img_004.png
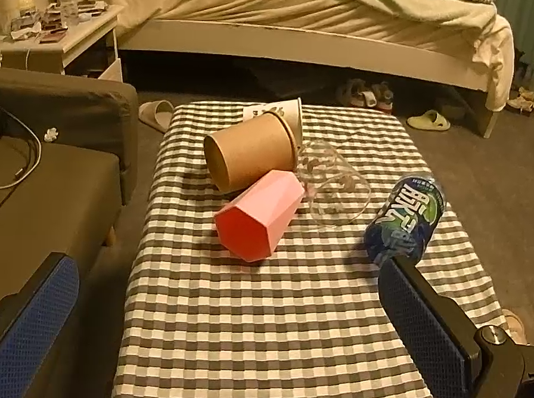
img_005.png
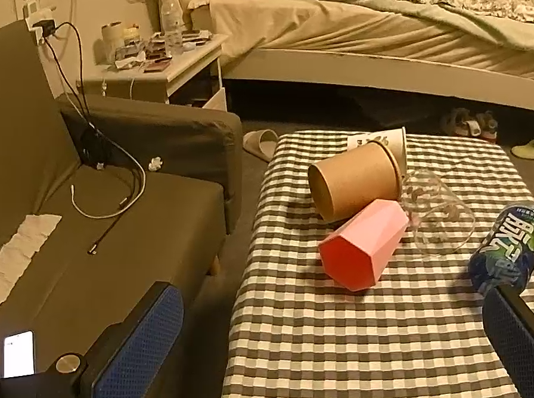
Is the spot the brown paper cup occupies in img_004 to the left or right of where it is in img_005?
left
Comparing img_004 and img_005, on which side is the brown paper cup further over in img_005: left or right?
right
